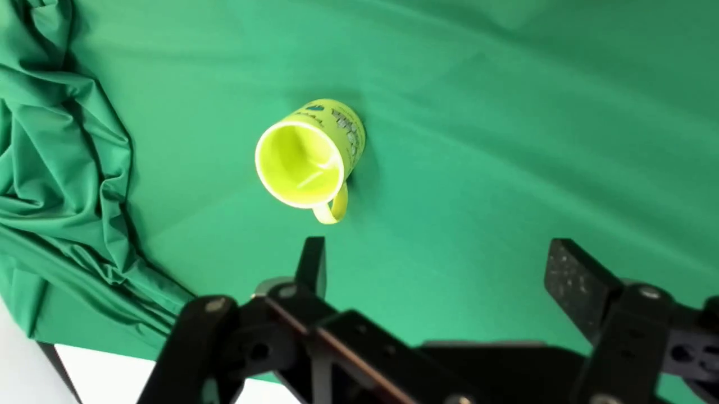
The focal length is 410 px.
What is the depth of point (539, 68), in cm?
38.2
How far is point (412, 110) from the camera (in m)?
0.426
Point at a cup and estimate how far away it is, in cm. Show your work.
Pixel: (310, 146)
Endpoints: (293, 206), (324, 99)
Apparent size = √((324 − 293)² + (206 − 99)²) = 111 px
True size ≈ 11.5 cm
Distance from the camera = focal length × true size ÷ apparent size = 410 × 11.5 ÷ 111 = 42.5 cm
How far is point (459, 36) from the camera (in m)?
0.385
